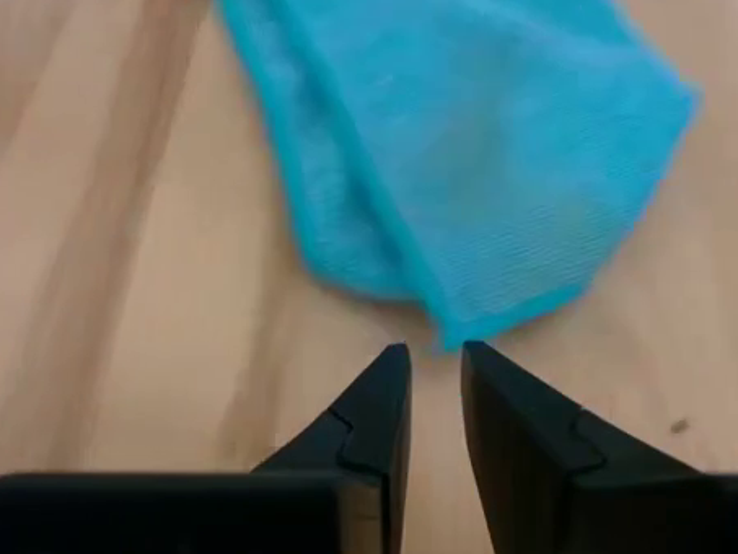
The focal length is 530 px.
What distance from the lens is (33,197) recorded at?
0.161m

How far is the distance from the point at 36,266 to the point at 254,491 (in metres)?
0.147

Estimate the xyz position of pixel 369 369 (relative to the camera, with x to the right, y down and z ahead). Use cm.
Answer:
(0.0, 1.6, 9.2)

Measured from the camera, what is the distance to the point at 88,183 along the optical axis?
165 millimetres

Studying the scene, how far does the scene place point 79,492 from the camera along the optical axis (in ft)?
0.116

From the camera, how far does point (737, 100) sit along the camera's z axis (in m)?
0.212

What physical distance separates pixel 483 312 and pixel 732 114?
0.492ft

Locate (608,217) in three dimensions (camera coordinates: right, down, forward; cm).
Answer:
(7.7, -1.9, 16.7)

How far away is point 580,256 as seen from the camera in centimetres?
16.0

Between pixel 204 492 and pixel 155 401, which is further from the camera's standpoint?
pixel 155 401

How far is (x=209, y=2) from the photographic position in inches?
7.97

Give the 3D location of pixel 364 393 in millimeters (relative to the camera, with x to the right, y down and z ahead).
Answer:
(-1, 18, 80)

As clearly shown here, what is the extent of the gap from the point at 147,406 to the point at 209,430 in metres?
0.018

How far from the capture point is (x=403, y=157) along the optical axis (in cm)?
16.9

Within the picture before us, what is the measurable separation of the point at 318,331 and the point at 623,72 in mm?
150

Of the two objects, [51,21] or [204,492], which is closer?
[204,492]

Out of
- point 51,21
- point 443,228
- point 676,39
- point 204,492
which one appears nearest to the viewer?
point 204,492

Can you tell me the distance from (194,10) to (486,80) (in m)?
0.113

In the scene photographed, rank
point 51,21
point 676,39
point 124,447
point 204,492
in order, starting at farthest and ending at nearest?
point 676,39 > point 51,21 > point 124,447 > point 204,492

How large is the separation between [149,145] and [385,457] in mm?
147

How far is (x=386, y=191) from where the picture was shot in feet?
0.530

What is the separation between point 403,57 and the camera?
188 millimetres
